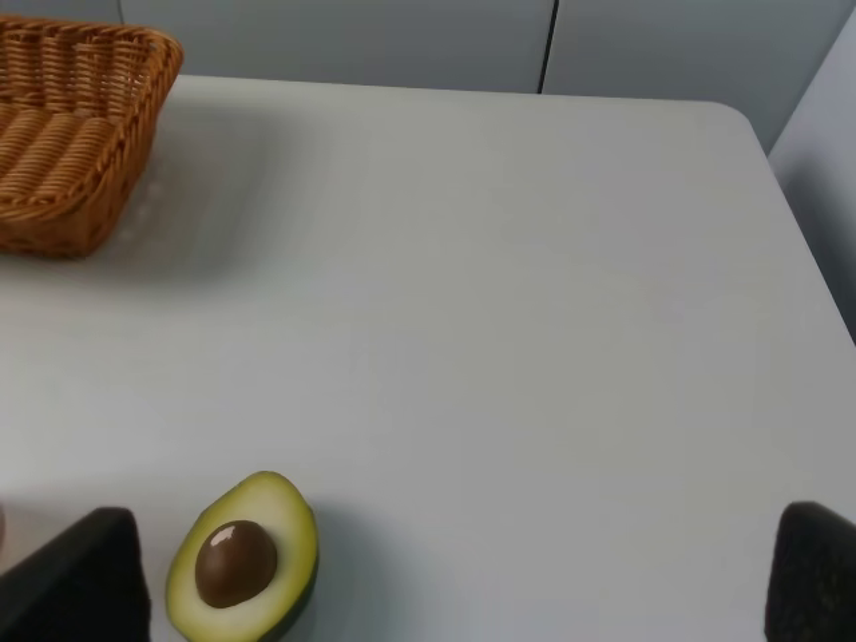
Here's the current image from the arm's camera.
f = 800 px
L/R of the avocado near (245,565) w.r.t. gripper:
left
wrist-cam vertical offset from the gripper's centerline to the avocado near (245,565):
down by 15 cm
